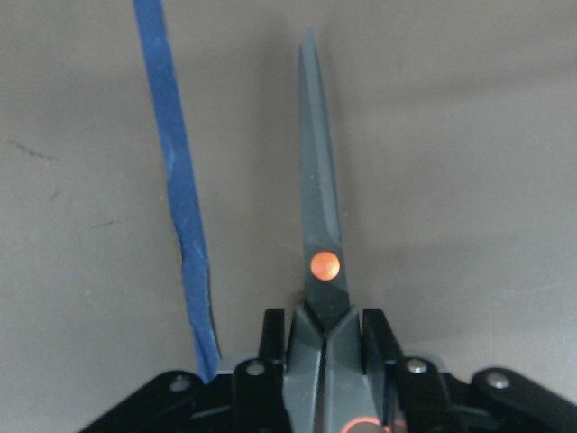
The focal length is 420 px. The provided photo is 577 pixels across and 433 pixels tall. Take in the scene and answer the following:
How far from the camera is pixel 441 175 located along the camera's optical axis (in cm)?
15.6

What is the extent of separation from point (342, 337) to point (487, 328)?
2.41 inches

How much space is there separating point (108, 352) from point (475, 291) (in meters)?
0.145

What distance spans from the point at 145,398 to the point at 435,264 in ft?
0.362

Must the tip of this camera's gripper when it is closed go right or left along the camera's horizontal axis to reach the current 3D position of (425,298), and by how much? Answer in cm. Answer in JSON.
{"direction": "right", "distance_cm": 3.9}

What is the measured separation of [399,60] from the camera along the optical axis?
0.497ft

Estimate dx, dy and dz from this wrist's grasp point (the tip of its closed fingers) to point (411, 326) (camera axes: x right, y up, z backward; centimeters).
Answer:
(3.4, 1.6, 0.0)

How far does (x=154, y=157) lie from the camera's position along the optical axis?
0.156m

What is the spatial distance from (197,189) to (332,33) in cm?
7.5

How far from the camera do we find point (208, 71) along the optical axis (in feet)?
0.499

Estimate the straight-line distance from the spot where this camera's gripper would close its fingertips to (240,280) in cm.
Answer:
4.6

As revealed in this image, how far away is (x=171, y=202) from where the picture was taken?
0.517 feet

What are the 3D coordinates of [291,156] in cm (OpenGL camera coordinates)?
(0.0, 2.2, -15.6)

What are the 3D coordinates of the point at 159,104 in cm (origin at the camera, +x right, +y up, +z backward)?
(-4.9, 4.1, -15.3)

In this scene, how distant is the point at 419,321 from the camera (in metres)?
0.161

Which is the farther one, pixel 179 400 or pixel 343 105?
pixel 343 105

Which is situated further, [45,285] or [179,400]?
[45,285]

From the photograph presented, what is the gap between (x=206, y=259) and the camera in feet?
0.525

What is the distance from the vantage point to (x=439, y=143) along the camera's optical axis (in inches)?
6.09

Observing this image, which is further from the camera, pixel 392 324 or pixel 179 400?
pixel 392 324

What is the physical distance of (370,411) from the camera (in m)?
0.145

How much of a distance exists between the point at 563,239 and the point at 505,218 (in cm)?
2.4

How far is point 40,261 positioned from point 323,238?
109 millimetres

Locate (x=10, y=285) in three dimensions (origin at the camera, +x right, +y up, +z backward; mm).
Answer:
(-109, -27, -160)
